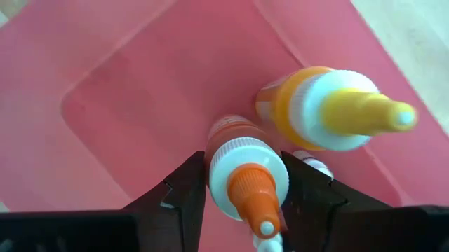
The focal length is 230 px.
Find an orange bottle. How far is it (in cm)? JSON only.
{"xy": [248, 175], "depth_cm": 7.6}
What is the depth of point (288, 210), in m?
0.087
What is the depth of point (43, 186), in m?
0.177
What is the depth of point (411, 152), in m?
0.175
